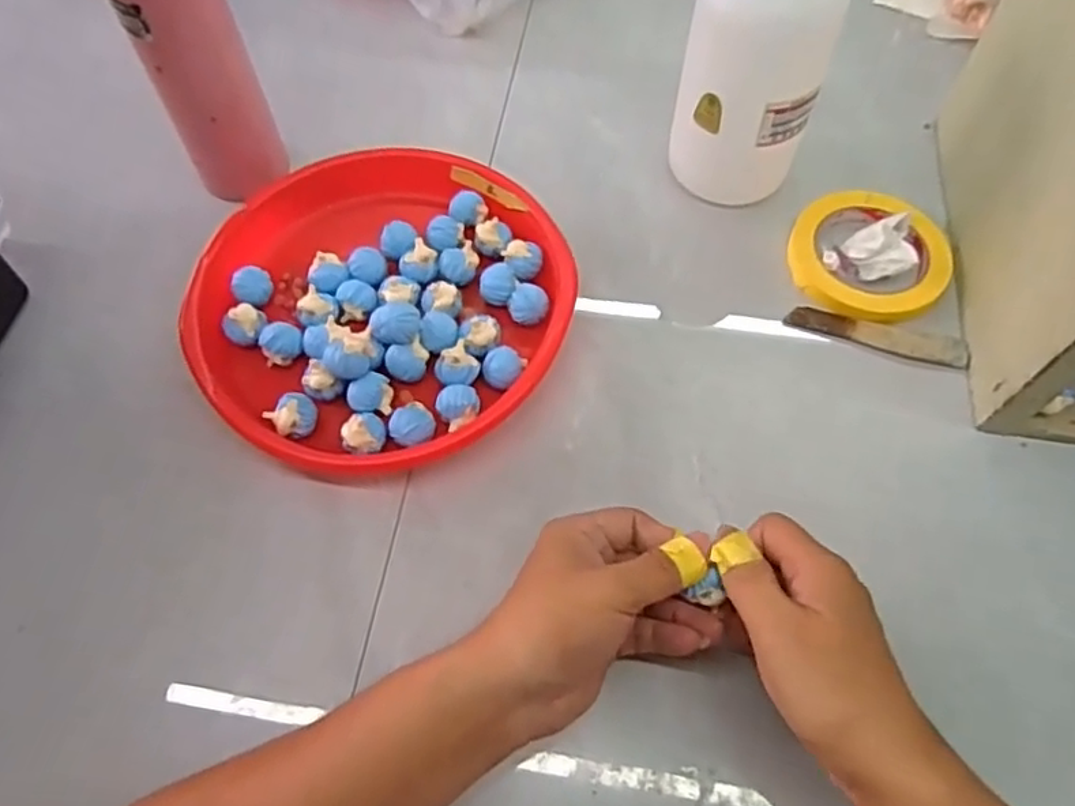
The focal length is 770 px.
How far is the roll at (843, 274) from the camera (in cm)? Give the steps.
Edges: (786, 256), (953, 256)
Real size ≈ 12.1 cm
Size in pixels = 953 - 786 = 167 px
Depth = focal length * real size / size in pixels = 770 * 12.1 / 167 = 55.8 cm
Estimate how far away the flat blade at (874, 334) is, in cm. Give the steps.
Edges: (783, 317), (966, 356)
Real size ≈ 12.8 cm
Size in pixels = sqrt((966 - 783)^2 + (356 - 317)^2) = 187 px
Depth = focal length * real size / size in pixels = 770 * 12.8 / 187 = 52.7 cm
